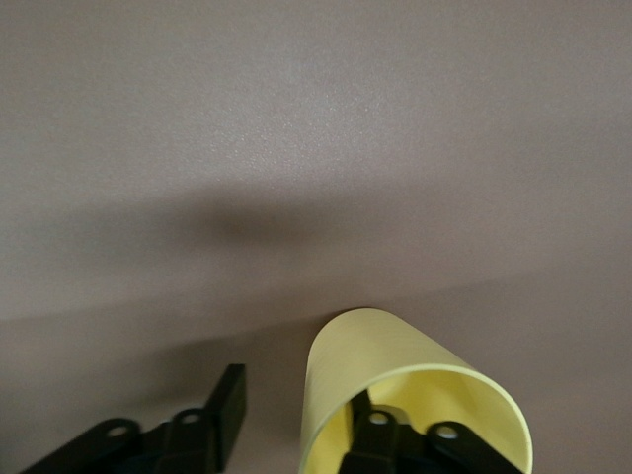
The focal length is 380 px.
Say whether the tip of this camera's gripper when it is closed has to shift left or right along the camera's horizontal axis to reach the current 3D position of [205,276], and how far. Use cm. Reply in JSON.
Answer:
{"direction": "left", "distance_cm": 4.7}

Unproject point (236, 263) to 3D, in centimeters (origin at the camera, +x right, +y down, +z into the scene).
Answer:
(-4.2, 1.1, 19.3)

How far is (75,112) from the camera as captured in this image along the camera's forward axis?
169mm

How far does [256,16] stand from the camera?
171 millimetres

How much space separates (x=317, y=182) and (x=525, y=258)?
0.404 ft

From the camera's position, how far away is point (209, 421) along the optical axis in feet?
0.389

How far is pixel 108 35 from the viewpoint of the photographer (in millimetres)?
165

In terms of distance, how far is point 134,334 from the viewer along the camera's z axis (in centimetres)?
19.3

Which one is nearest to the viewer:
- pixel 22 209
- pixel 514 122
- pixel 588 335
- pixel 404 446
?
pixel 404 446

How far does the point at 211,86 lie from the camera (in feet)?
0.571

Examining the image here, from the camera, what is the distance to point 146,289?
19.0cm

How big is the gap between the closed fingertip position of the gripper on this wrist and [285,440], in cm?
7.4

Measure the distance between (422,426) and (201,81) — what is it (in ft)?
0.629

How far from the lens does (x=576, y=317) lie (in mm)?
222

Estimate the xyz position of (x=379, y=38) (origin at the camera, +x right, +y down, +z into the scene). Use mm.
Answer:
(28, -96, 179)

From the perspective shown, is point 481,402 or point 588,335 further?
point 588,335

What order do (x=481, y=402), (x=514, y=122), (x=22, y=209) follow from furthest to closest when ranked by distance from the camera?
(x=514, y=122) > (x=22, y=209) > (x=481, y=402)

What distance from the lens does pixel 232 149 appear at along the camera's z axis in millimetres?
181

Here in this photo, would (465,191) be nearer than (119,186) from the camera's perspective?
No

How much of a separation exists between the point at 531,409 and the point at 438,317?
0.089 meters

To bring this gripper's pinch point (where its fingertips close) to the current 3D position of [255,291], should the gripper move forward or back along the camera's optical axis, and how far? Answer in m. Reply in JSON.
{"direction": "forward", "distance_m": 0.033}

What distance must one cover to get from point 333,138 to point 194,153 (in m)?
0.066

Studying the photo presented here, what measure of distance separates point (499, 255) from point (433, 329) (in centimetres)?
5.4

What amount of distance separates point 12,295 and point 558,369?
29.9 centimetres

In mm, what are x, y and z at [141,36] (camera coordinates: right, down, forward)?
(-78, -90, 167)

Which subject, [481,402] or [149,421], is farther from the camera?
[149,421]

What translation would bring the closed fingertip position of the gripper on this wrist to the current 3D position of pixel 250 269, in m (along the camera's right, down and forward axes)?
(-0.025, -0.048, 0.030)
